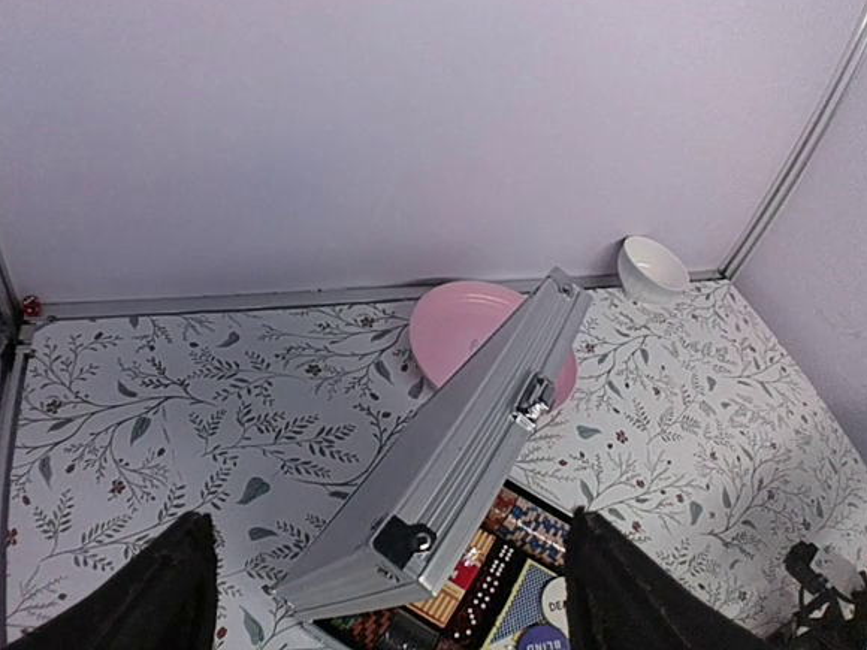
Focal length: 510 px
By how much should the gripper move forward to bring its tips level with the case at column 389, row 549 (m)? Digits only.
0.042
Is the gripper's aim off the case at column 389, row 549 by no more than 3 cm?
no
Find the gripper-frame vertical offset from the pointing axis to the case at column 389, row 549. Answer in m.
down: 0.063
